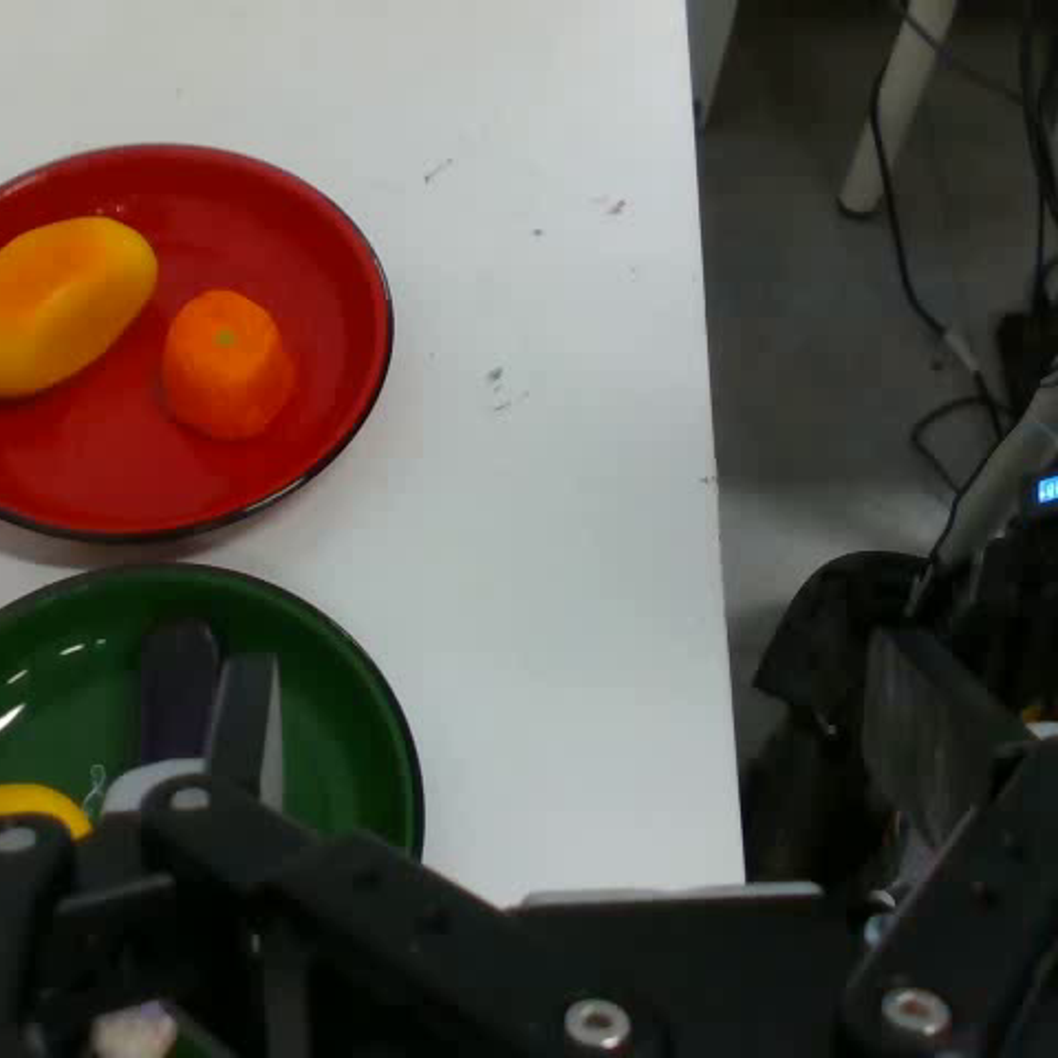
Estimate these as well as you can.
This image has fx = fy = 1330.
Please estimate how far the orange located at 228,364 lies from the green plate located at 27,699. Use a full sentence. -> The straight-line distance between the orange located at 228,364 and the green plate located at 27,699 is 6.7 in.
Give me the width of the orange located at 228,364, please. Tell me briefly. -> The orange located at 228,364 has a width of 2.4 in.
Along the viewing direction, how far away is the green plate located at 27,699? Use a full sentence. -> The green plate located at 27,699 sits 21.8 in from the camera.
